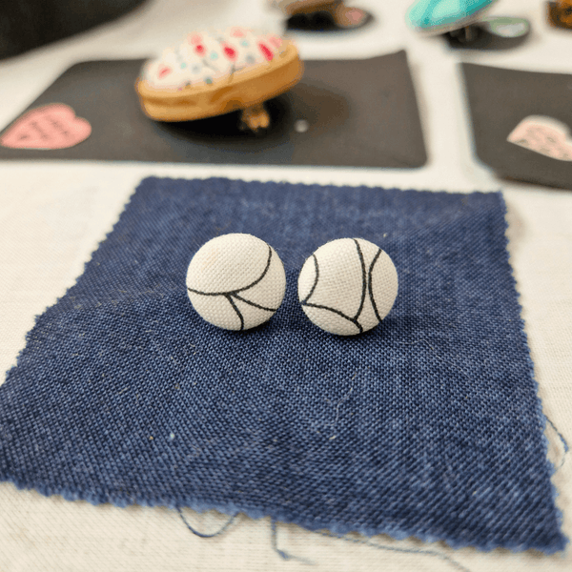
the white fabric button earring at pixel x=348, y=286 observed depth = 94 mm
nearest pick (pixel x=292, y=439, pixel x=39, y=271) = pixel x=292, y=439
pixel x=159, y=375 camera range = 96 mm
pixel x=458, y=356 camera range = 97 mm
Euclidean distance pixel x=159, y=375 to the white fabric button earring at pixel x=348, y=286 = 26 mm
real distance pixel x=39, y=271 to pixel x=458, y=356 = 62 mm
